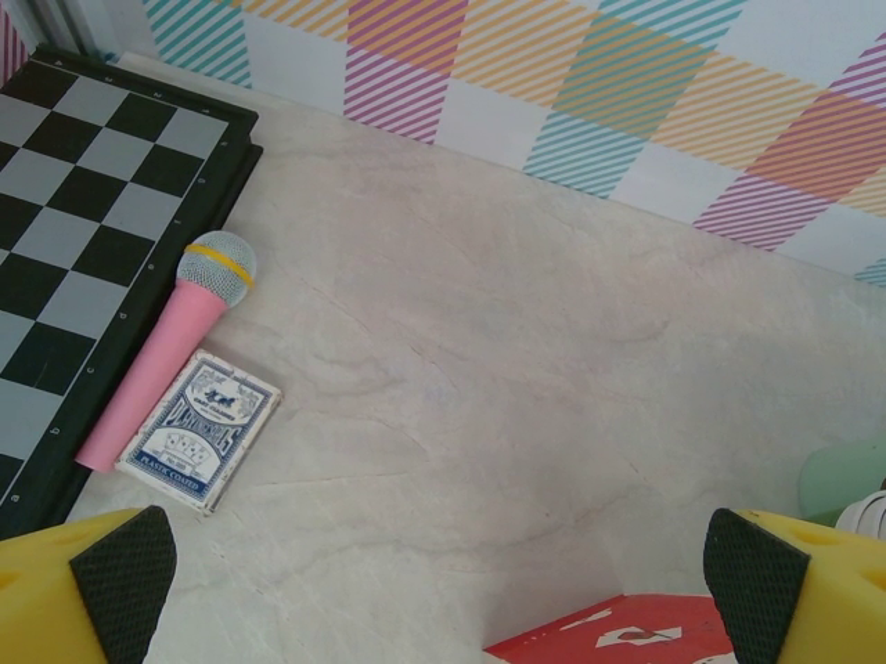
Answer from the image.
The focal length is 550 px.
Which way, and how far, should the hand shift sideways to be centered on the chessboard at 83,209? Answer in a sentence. The lateral move that lines the hand up with the chessboard at 83,209 is 9.7 in to the left.
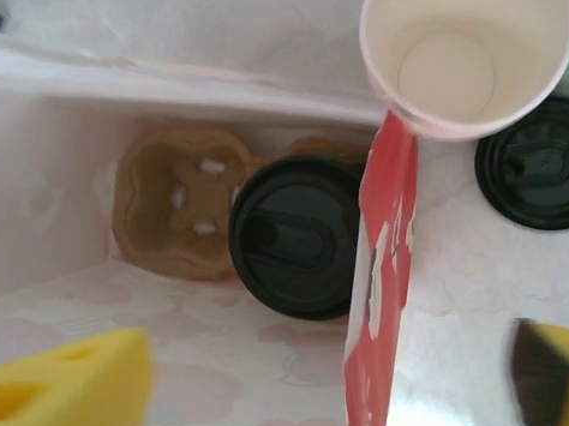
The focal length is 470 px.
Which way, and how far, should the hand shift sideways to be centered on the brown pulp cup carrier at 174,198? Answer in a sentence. The lateral move that lines the hand up with the brown pulp cup carrier at 174,198 is 4.9 in to the left.
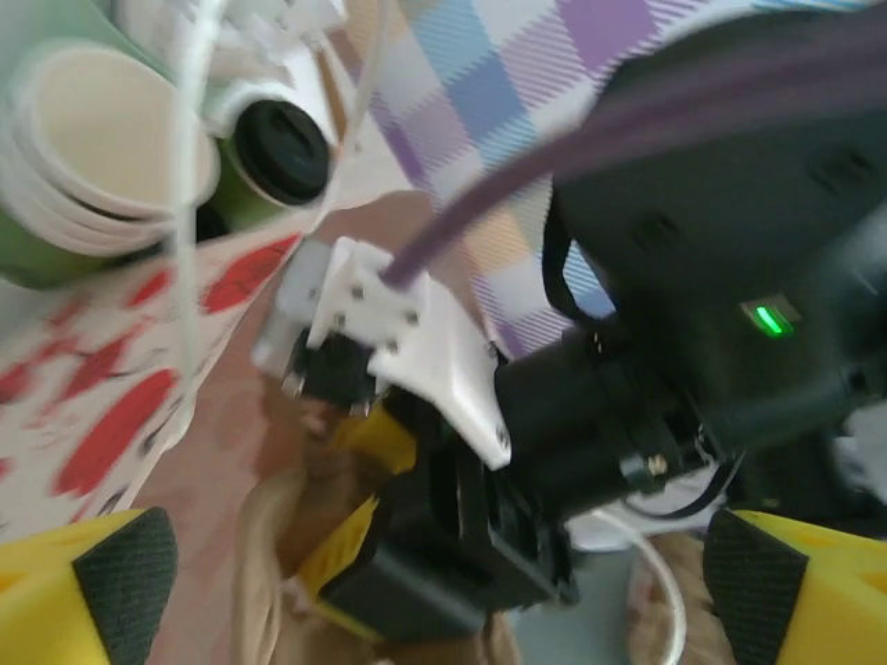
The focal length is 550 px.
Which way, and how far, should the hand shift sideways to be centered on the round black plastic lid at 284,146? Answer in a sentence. The lateral move that lines the hand up with the round black plastic lid at 284,146 is 4.4 in to the left.
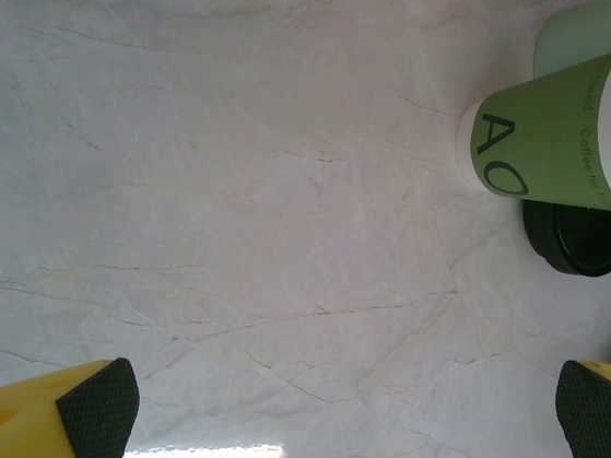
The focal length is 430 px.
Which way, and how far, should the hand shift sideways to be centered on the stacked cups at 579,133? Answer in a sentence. The lateral move that lines the hand up with the stacked cups at 579,133 is 4.3 in to the right.
